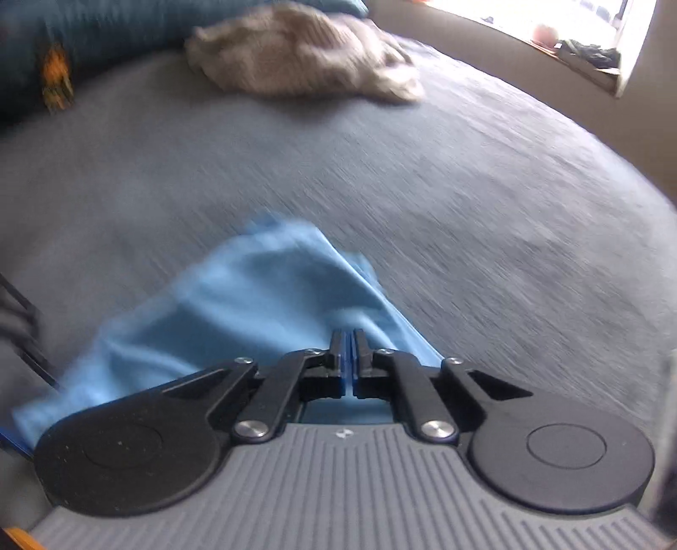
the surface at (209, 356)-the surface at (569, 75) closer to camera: The surface at (209, 356).
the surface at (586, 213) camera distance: 13.5 in.
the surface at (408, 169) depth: 12.8 in.
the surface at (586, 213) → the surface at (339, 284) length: 15.6 in.
